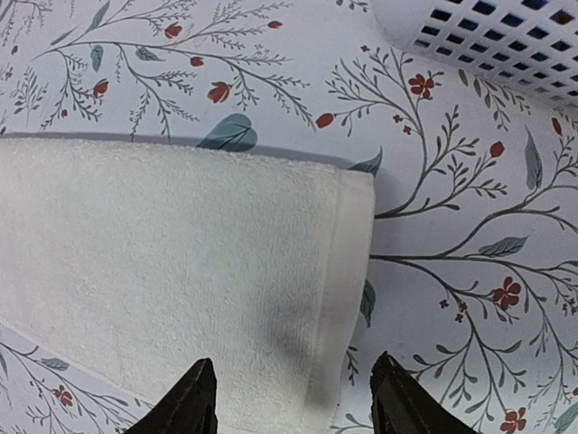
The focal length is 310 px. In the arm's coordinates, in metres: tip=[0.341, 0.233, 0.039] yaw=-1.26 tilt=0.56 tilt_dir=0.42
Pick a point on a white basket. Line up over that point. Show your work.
White basket: pixel (518, 44)
Spot straight below the gripper: (298, 348)
Offset right in the image ≈ 0.085 m
Offset up in the image ≈ 0.108 m
Image right, in the arm's axes = (cos(yaw), sin(yaw)) = (cos(-1.26), sin(-1.26)) = (0.306, -0.952)
Image up, in the arm's axes = (-sin(yaw), cos(yaw)) = (0.952, 0.306)
Move = offset right · image right + offset up · image up = 0.085 · (0.306, -0.952) + 0.108 · (0.952, 0.306) = (0.129, -0.048) m
New position = tip + move = (0.341, 0.233) + (0.129, -0.048) = (0.470, 0.185) m
Distance to move = √(0.129² + (-0.048)²) = 0.138 m
Lined up before the move (within 0.02 m)? 0.138 ≥ 0.02, so no
